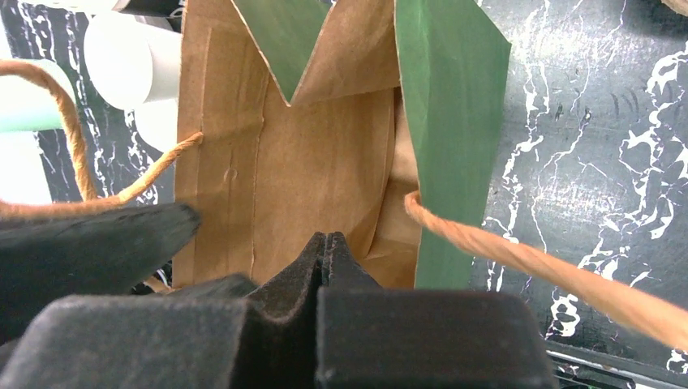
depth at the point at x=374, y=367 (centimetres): 3.0
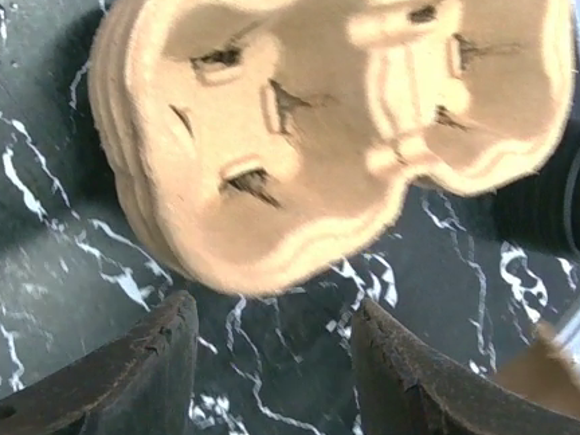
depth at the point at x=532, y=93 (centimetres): 27.9
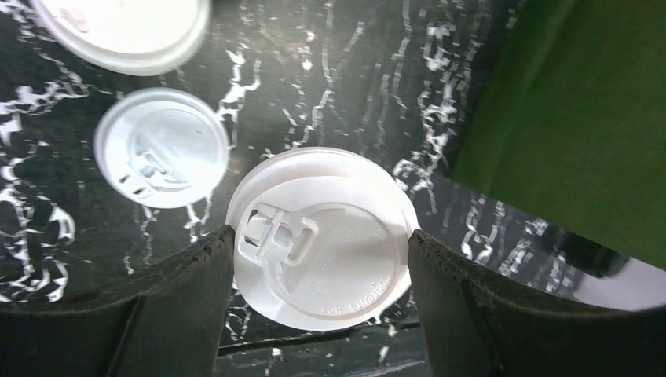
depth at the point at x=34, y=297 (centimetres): 25.1
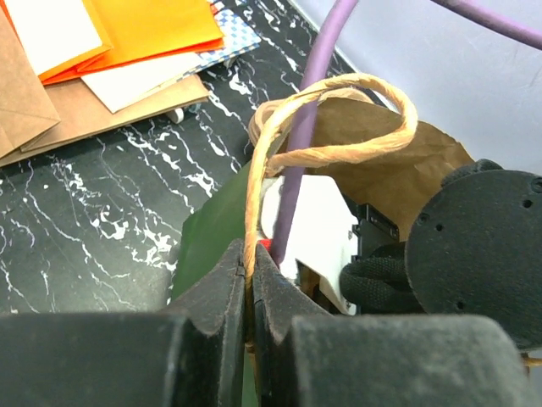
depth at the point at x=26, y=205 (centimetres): 40.8
